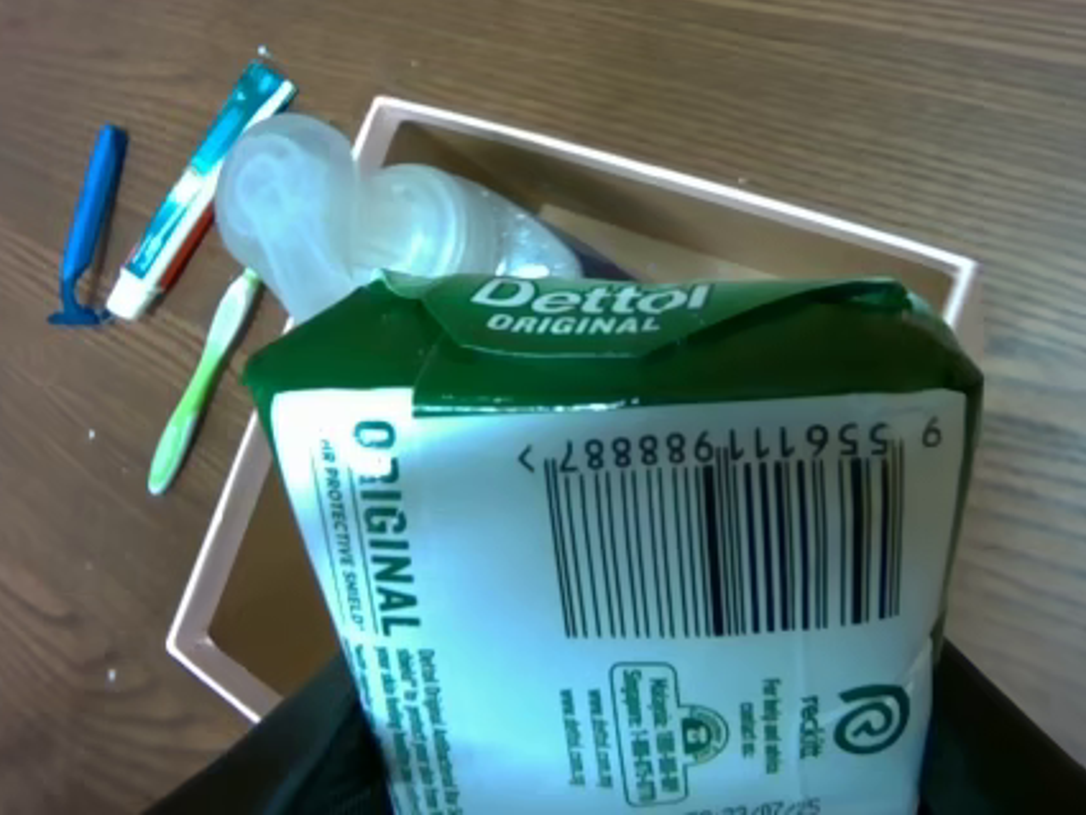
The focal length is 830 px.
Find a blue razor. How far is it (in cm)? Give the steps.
Position in the image: (98, 190)
Endpoints: (76, 325), (119, 128)
Size in pixels = sqrt((119 - 76)**2 + (325 - 128)**2) = 202 px
Actual size ~ 11.3 cm
Distance from the camera = focal length * actual size / size in pixels = 830 * 11.3 / 202 = 46.4 cm
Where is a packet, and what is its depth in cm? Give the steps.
Position in the image: (624, 479)
Endpoints: (307, 545), (951, 545)
Size in pixels = 951 - 307 = 644 px
Actual size ~ 4.9 cm
Distance from the camera = focal length * actual size / size in pixels = 830 * 4.9 / 644 = 6.3 cm
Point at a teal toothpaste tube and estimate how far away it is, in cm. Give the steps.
Position in the image: (261, 95)
Endpoints: (123, 317), (275, 72)
Size in pixels = sqrt((275 - 123)**2 + (317 - 72)**2) = 288 px
Actual size ~ 14.8 cm
Distance from the camera = focal length * actual size / size in pixels = 830 * 14.8 / 288 = 42.7 cm
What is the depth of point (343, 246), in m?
0.180
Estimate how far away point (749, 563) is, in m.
0.063
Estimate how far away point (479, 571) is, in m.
0.064
